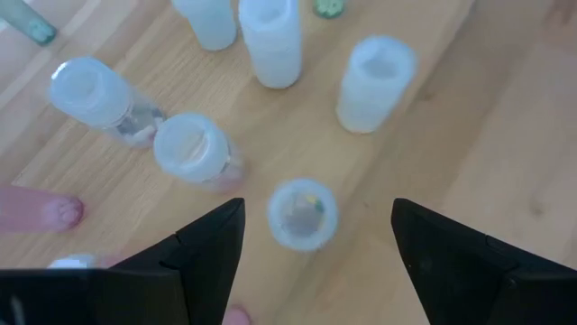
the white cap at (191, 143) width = 3.5 cm.
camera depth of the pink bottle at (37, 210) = 16.1 cm.
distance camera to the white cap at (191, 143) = 14.0 cm.
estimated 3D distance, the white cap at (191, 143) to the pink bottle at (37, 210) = 10.3 cm.
